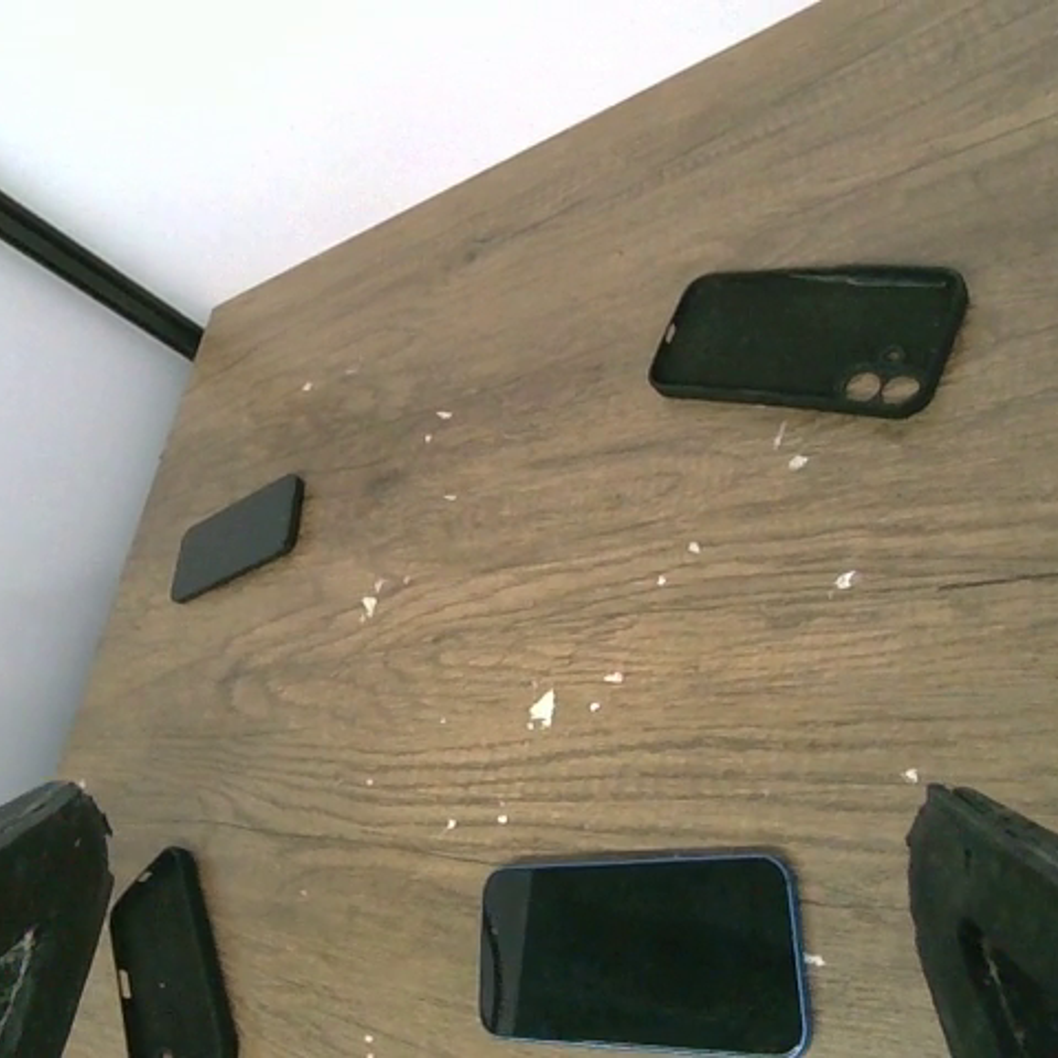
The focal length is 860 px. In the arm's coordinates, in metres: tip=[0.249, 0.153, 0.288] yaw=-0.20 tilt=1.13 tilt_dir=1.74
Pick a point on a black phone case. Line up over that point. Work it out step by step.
Black phone case: pixel (854, 340)
Where the gripper would land: (1015, 996)
Offset right in the image: about 0.011 m (measured parallel to the ground, though from here the point appears left of the landing spot)
Offset up in the image: about 0.275 m
Image right, in the arm's axes = (cos(yaw), sin(yaw)) = (cos(-0.20), sin(-0.20)) = (0.980, -0.199)
Image up, in the arm's axes = (-sin(yaw), cos(yaw)) = (0.199, 0.980)
Move = offset right * image right + offset up * image up = 0.011 * (0.980, -0.199) + 0.275 * (0.199, 0.980) = (0.066, 0.267) m
Goal = tip + move = (0.249, 0.153) + (0.066, 0.267) = (0.315, 0.420) m
Length of the move = sqrt(0.066^2 + 0.267^2) = 0.275 m
Lined up before the move (within 0.02 m)? 0.275 >= 0.02, so no
